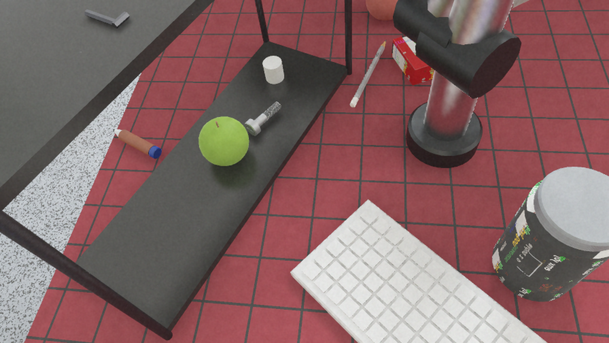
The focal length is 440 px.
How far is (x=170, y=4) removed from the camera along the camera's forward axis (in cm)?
32.3

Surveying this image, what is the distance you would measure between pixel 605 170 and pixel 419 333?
32.1 cm

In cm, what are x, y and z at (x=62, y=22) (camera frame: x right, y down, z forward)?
(-17.8, -10.9, 32.3)

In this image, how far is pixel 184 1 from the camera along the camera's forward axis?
12.74 inches

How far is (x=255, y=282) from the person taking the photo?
0.504m

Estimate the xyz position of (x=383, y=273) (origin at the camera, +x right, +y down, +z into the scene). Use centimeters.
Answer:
(8.6, 11.2, 47.9)

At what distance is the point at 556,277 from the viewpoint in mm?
402

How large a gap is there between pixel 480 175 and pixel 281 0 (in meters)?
0.473

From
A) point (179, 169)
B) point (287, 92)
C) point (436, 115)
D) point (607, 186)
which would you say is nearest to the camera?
point (607, 186)

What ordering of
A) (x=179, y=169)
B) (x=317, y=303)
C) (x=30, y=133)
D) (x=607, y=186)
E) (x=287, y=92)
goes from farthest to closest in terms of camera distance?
(x=287, y=92) → (x=179, y=169) → (x=317, y=303) → (x=607, y=186) → (x=30, y=133)

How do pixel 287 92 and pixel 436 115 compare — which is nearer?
pixel 436 115

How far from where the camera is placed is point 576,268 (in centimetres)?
38.0

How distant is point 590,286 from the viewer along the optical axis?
46.8 cm

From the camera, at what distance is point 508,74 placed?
0.644 metres

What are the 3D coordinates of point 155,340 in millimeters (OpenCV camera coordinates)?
(-162, 184, 478)

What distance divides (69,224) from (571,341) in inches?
66.57

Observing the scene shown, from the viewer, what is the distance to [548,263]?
391 mm

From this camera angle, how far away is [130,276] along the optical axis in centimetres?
50.9

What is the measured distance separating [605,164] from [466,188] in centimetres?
17.7

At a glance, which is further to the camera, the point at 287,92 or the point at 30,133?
the point at 287,92

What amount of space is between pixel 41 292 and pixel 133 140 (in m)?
1.224

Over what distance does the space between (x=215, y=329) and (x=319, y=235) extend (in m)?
0.158
